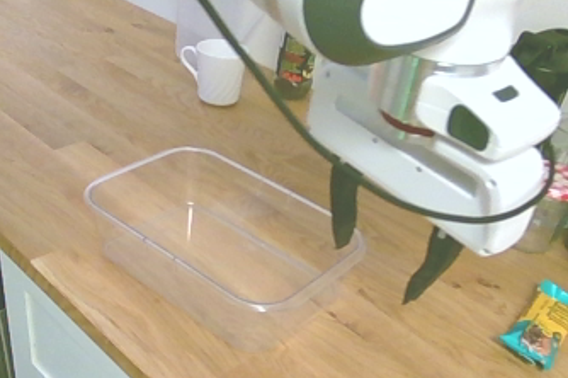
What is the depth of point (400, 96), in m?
0.44
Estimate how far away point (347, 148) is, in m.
0.54
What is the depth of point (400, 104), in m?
0.45
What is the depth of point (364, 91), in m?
0.50
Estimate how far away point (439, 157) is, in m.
0.47
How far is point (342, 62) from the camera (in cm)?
37.3
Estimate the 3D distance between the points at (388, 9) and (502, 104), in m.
0.12
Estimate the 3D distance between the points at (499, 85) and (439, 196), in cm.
8.7
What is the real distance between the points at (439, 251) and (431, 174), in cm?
6.5
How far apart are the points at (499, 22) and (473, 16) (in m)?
0.04
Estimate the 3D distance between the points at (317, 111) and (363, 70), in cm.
6.0
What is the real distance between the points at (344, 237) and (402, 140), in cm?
13.3
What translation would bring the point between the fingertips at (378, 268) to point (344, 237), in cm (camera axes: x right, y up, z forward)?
-2.8, 2.8, 1.3
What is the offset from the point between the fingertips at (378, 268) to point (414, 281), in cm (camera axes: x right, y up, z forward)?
1.8, -1.1, -4.6
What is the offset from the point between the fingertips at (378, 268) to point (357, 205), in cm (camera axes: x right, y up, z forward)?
-2.0, 5.6, -0.6
